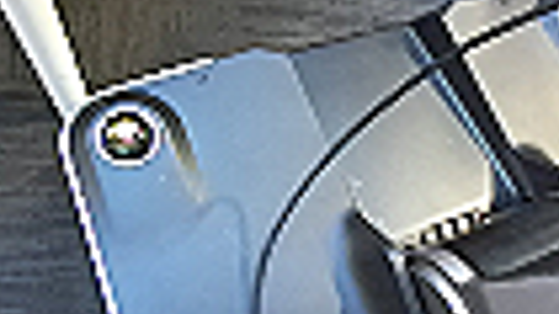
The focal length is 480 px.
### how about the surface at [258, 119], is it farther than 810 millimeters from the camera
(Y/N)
N.

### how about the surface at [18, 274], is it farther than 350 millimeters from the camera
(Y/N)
Y.

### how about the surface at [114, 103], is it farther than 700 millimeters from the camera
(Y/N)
N.

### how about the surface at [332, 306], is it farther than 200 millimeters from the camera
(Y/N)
Y.

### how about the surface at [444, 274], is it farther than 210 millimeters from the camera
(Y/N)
Y.

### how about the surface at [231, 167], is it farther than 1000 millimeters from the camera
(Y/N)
N.

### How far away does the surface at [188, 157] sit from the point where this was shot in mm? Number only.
427

